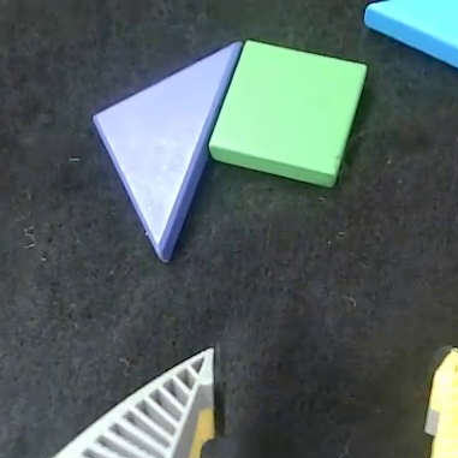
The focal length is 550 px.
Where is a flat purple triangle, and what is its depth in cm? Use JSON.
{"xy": [156, 144], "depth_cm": 15.8}
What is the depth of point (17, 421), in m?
0.153
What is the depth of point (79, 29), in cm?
17.1
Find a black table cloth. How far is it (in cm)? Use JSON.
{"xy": [19, 361], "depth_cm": 15.6}
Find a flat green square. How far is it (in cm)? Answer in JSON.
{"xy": [290, 111], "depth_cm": 15.4}
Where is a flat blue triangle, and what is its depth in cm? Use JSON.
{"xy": [440, 24], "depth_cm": 15.7}
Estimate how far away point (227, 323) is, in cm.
15.3
